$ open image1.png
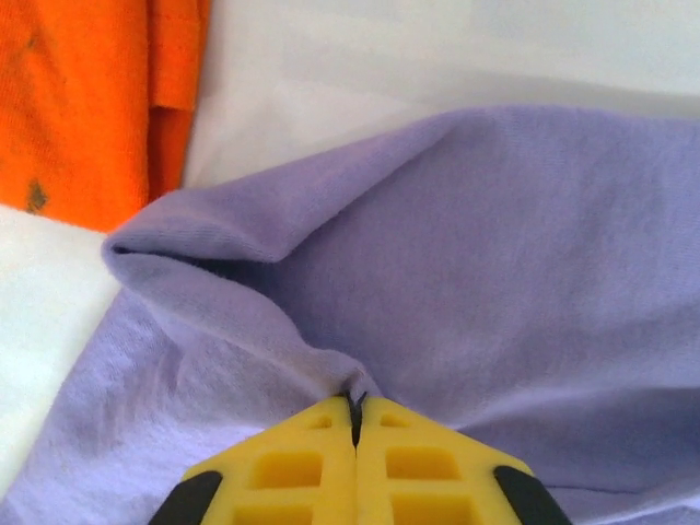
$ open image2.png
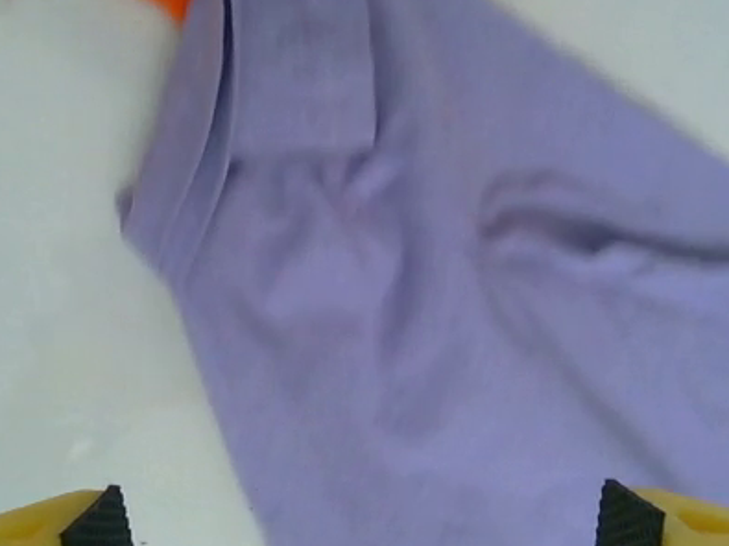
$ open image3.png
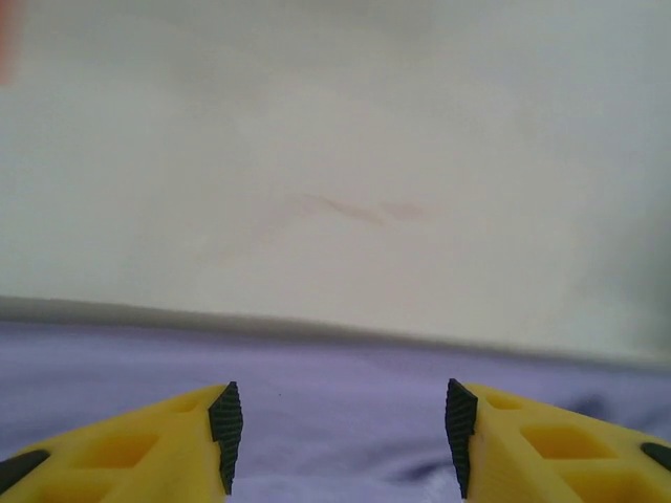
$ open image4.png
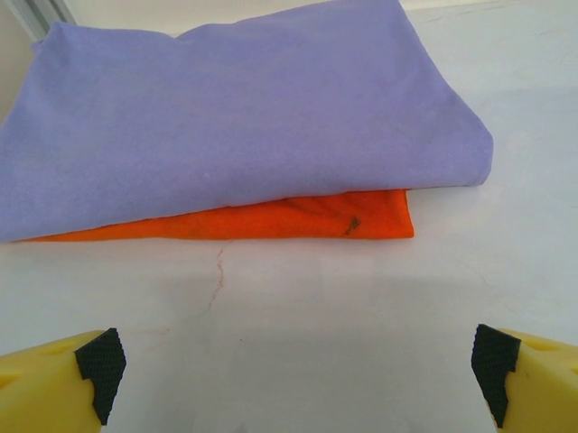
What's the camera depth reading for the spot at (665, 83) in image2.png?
That's 309 mm.

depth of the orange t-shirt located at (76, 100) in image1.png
Somewhere near 101 mm.

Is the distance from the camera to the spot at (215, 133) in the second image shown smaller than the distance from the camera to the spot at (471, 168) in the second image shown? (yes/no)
yes

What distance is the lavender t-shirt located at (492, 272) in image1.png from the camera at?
Estimated at 98 mm.

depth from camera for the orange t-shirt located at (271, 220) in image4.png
Close to 190 mm.

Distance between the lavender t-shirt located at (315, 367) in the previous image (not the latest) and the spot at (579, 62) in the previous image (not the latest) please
Around 213 mm, point to point.

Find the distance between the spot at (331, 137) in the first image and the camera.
About 103 mm.

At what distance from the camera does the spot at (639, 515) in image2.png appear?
83 mm, roughly.

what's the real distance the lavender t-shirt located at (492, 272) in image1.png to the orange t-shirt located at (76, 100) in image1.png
Best guess: 106 mm.

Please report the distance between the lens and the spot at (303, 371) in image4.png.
Looks like 150 mm.

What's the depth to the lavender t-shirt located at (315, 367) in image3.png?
Looks like 215 mm.

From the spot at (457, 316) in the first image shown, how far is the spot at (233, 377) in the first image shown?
My estimate is 55 mm.

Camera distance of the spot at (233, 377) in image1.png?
The depth is 104 mm.

